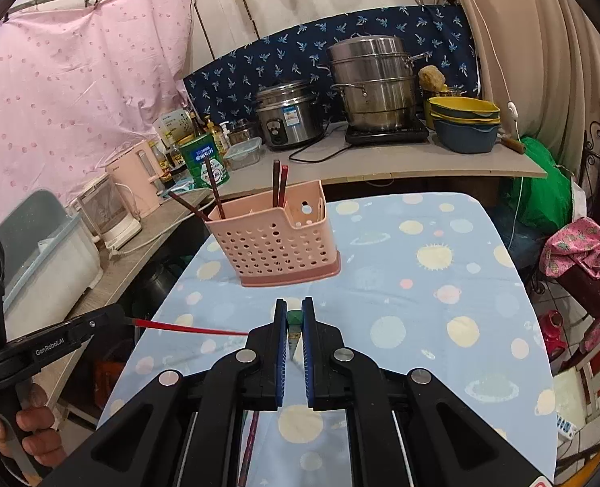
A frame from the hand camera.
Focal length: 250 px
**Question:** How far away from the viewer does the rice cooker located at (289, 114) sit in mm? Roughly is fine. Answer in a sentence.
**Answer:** The rice cooker located at (289, 114) has a depth from the camera of 831 millimetres.

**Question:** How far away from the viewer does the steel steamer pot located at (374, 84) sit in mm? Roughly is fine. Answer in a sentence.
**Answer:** The steel steamer pot located at (374, 84) has a depth from the camera of 610 millimetres.

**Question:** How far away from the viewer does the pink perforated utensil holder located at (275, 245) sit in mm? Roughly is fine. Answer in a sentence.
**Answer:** The pink perforated utensil holder located at (275, 245) has a depth from the camera of 379 millimetres.

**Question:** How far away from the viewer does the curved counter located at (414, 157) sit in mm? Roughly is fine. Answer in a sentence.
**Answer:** The curved counter located at (414, 157) has a depth from the camera of 627 millimetres.

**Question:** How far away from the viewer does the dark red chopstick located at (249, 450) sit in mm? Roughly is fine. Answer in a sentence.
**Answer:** The dark red chopstick located at (249, 450) has a depth from the camera of 213 millimetres.

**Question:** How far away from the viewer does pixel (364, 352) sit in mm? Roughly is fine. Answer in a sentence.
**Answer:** Pixel (364, 352) has a depth from the camera of 285 millimetres.

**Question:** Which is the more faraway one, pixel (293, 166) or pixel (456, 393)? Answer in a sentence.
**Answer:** Between pixel (456, 393) and pixel (293, 166), the one that lies farther from the camera is pixel (293, 166).

